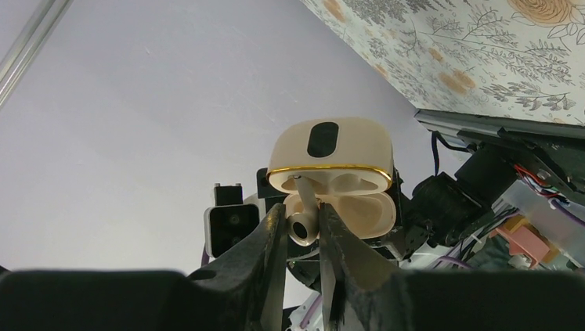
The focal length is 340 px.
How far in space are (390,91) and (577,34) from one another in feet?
1.874

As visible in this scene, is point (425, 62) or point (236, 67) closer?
point (425, 62)

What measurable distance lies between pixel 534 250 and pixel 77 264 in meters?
1.099

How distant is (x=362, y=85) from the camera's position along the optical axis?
0.737 metres

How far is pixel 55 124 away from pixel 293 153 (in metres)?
0.830

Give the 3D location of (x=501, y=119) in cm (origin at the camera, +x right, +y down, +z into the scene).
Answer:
(23.5, -5.2, 37.0)

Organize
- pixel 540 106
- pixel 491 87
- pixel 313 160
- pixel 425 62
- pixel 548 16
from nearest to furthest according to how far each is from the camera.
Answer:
pixel 313 160, pixel 548 16, pixel 540 106, pixel 491 87, pixel 425 62

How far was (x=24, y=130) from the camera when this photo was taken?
782 mm

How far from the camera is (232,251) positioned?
9.0cm

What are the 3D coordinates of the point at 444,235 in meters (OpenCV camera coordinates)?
(0.192, 0.088, 0.418)

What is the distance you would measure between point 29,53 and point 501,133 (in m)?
0.897

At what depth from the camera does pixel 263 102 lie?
75.3cm

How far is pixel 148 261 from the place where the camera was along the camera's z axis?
0.843 m

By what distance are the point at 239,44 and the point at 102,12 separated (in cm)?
29.3

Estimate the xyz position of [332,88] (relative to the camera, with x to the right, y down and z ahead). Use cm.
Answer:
(8.8, -16.8, 74.1)

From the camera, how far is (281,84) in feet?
2.436

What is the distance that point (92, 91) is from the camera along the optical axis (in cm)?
75.9

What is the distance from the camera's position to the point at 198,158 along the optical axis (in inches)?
30.85

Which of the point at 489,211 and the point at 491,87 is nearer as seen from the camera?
the point at 491,87

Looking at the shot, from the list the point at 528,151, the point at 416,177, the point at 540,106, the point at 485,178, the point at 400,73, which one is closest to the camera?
the point at 540,106

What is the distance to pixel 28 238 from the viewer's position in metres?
0.839

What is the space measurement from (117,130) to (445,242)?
27.89 inches

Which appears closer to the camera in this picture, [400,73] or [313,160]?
[313,160]
